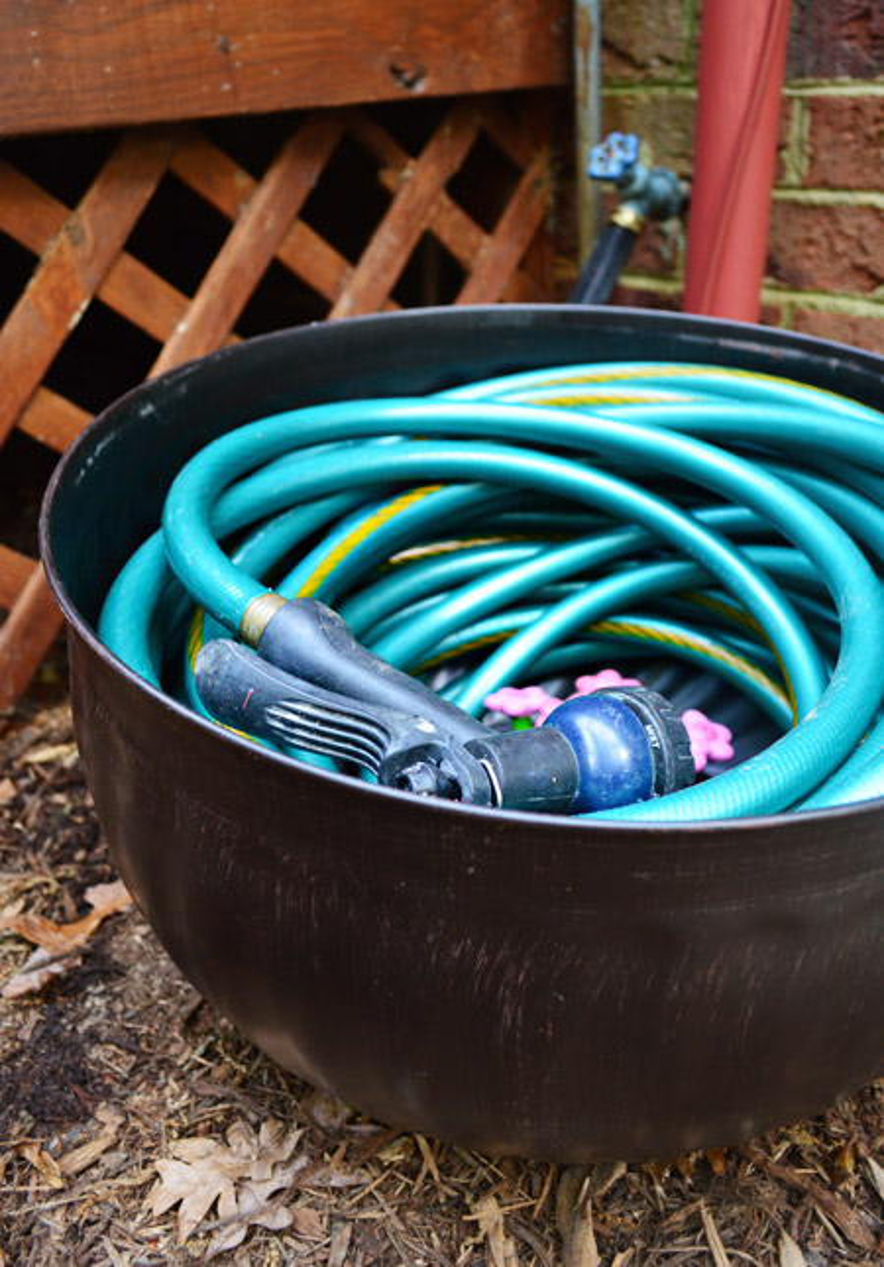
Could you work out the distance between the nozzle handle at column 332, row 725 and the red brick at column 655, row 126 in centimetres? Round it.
~63 centimeters
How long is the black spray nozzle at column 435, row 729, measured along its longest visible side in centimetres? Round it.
~19 centimeters
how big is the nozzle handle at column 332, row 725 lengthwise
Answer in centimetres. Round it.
~12 centimeters
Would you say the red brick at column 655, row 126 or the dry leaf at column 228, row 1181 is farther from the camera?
the red brick
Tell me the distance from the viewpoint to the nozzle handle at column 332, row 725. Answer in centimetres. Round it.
~59 centimeters
